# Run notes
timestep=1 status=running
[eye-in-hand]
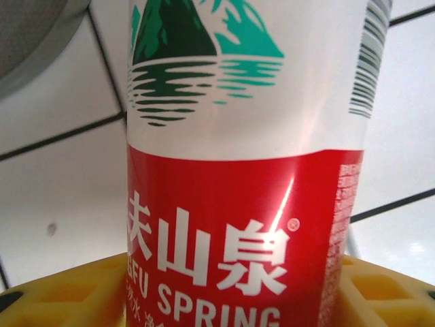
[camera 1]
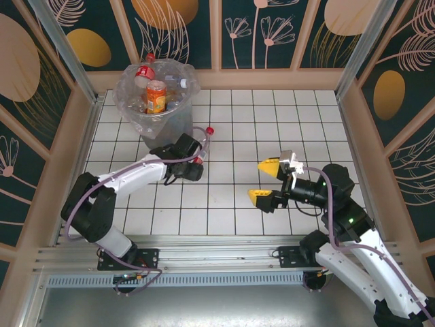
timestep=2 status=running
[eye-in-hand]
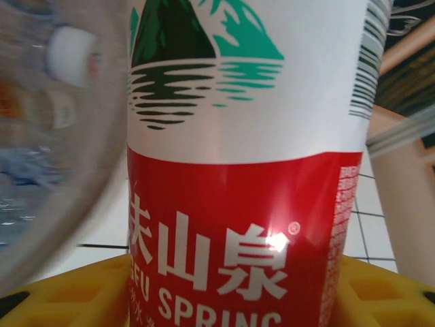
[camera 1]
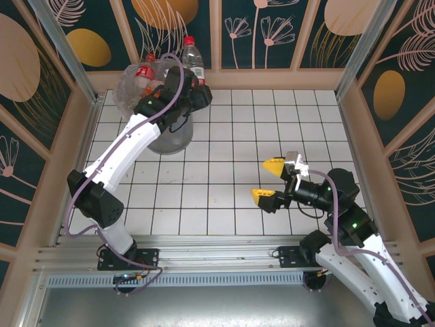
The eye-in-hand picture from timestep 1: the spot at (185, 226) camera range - 2 in.
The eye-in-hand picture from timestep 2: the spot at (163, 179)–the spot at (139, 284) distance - 1 in.
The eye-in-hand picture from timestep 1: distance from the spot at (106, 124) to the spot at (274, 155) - 5 in.
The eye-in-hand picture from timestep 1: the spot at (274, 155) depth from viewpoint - 2 in.
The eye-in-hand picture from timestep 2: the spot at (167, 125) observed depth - 2 in.
